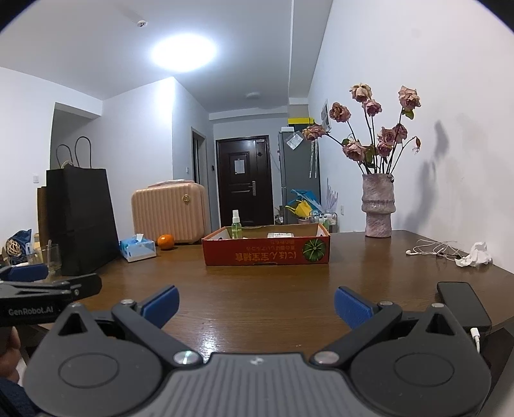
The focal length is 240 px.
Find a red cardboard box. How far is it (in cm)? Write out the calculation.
Pixel: (266, 250)
Edge pixels: (202, 245), (330, 242)
Apparent span = √((330 - 202)² + (245 - 242)²) = 128 px
Real span ≈ 32.3 cm
Depth = focal length · real span / apparent span = 240 · 32.3 / 128 = 60.6 cm
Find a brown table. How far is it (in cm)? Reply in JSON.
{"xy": [257, 288], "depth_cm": 45.6}
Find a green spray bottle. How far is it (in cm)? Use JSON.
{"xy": [236, 225], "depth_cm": 76.9}
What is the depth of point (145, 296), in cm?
43.0
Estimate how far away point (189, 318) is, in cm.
34.7
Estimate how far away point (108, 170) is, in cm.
301.9
